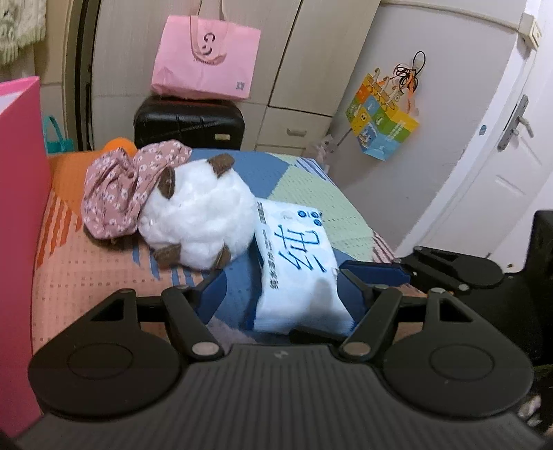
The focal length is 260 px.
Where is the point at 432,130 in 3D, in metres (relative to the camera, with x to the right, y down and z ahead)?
(0.470, -0.257, 0.662)

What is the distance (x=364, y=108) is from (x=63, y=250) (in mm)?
898

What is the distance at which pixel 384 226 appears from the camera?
869 mm

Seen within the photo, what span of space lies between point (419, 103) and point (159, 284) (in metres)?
0.864

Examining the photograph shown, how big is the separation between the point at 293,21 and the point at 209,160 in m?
0.887

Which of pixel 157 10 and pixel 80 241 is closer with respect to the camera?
pixel 80 241

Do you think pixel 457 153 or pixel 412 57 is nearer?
pixel 457 153

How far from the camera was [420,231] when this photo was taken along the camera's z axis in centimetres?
77.4

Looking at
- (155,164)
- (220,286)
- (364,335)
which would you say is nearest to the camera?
(364,335)

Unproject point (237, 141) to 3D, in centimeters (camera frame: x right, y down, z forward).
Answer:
(-13.0, -22.5, 77.7)

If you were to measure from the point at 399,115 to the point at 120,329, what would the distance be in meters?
0.811

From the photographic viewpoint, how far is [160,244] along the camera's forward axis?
0.143 meters

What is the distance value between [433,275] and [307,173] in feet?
0.710

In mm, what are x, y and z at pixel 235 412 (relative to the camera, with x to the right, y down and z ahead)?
(-8, 37, 37)

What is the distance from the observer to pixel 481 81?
0.480 meters

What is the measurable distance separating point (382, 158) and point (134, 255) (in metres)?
0.823

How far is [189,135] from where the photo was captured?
0.702 metres

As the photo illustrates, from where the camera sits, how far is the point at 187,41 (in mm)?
606

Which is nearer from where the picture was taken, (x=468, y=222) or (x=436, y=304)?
(x=436, y=304)

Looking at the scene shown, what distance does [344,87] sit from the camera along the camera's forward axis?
3.351 feet

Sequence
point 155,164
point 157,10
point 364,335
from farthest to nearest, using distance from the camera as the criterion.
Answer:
point 157,10, point 155,164, point 364,335

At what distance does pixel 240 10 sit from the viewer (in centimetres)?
65.4

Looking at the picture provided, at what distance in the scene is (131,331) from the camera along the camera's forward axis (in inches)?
2.39
